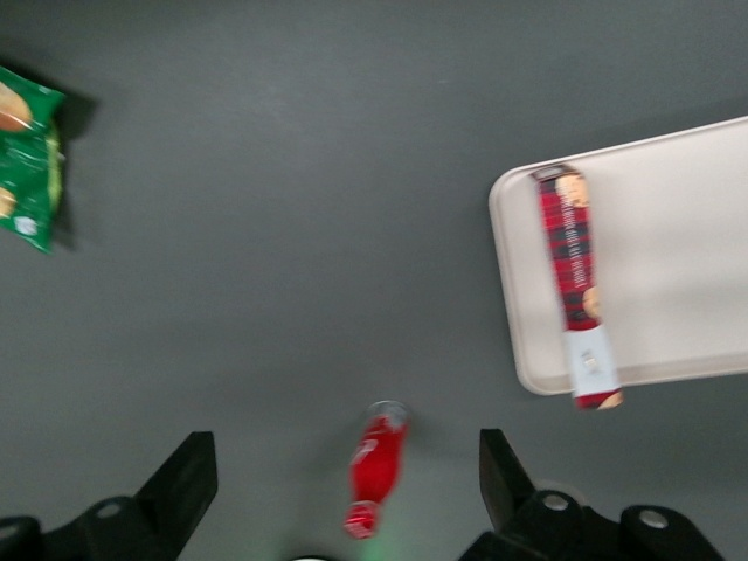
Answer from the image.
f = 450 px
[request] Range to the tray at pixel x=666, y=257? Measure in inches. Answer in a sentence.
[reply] The camera sees the tray at pixel x=666, y=257 at a depth of 18.6 in.
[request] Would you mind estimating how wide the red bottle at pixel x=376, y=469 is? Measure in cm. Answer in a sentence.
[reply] A grasp on the red bottle at pixel x=376, y=469 requires a jaw opening of about 5.0 cm.
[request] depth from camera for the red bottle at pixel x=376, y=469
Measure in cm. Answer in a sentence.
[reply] From the viewpoint of this photo, the red bottle at pixel x=376, y=469 is 44.9 cm away.
